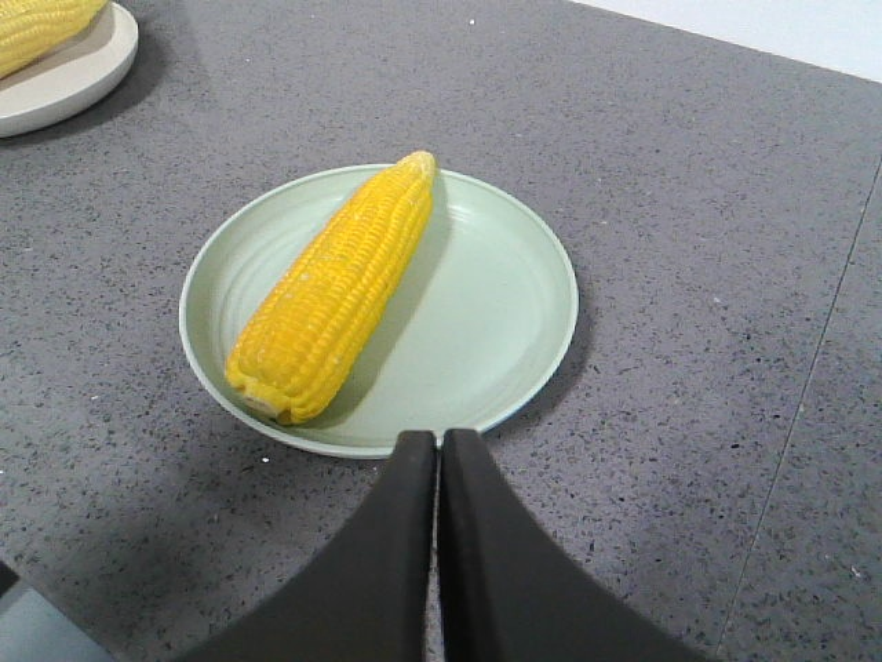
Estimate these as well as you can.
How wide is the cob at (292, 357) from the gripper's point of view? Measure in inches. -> 2 in
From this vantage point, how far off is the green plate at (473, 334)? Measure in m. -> 0.32 m
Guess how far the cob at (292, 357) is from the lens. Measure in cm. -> 28 cm
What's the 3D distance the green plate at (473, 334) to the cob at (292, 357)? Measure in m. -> 0.09 m
